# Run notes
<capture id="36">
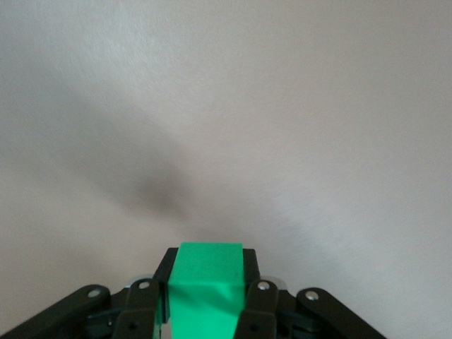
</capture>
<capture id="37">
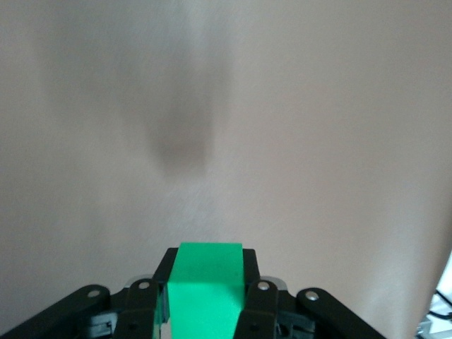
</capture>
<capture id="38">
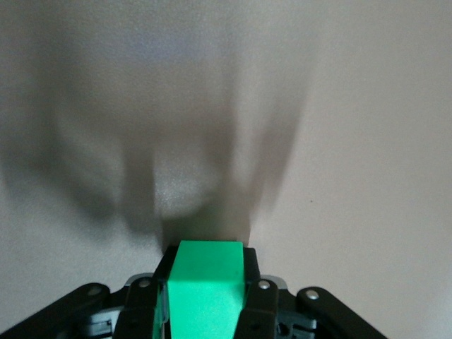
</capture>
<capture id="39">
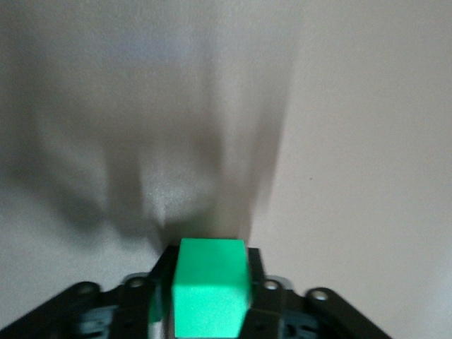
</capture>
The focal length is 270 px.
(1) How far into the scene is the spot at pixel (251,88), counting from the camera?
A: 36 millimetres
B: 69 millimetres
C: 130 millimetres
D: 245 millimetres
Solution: C
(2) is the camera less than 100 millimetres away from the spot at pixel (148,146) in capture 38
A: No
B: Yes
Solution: A
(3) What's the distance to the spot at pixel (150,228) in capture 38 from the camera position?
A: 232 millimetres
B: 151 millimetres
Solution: B
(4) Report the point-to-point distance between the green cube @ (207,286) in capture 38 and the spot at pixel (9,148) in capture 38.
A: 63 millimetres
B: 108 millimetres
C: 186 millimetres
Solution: B
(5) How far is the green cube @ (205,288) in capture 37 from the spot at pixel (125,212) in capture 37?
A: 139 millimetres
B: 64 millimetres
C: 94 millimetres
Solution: A
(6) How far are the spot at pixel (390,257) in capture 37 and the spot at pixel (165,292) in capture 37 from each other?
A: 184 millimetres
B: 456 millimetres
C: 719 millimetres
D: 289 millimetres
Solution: D
